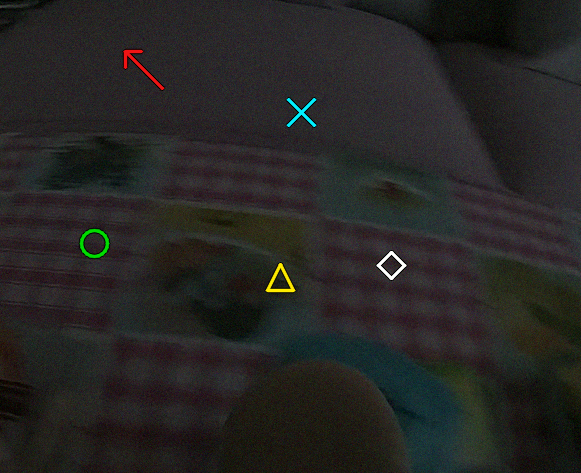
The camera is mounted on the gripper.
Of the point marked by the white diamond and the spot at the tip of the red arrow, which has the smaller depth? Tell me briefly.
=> Pretty sure it's the point marked by the white diamond.
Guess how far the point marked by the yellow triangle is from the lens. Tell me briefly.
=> It's roughly 32.7 cm from the lens.
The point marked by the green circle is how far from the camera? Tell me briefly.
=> Around 32.7 cm.
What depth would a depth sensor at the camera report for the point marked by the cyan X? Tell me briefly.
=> 50.9 cm or so.
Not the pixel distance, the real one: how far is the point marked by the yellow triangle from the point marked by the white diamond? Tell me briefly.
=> Roughly 8.3 cm in a straight line.
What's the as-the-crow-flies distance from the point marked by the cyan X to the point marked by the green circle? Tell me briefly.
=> Approximately 26.7 cm.
